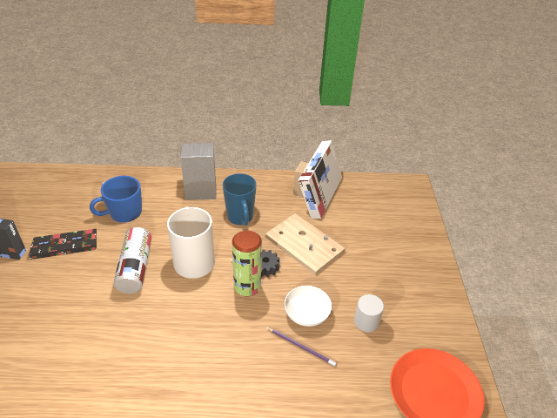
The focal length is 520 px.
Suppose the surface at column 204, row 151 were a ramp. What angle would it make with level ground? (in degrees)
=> 0 deg
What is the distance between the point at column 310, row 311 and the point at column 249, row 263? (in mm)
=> 154 mm
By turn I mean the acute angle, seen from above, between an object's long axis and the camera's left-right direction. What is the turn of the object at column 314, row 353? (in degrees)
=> 31 deg
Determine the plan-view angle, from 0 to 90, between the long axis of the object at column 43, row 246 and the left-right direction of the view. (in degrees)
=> 14 deg
